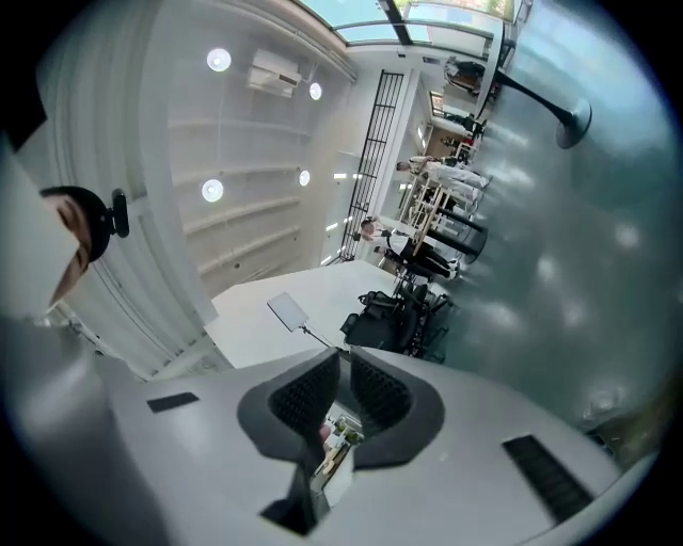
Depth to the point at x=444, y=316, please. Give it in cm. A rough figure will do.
Approximately 203 centimetres

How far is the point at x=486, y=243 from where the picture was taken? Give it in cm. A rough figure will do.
Approximately 169 centimetres

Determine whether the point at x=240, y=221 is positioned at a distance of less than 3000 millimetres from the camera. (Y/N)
N

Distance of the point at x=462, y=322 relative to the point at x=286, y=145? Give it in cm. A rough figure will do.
Approximately 759 centimetres

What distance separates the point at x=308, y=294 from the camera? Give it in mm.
Approximately 3537 millimetres

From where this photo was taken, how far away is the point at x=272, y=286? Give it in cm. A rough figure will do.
Approximately 361 centimetres

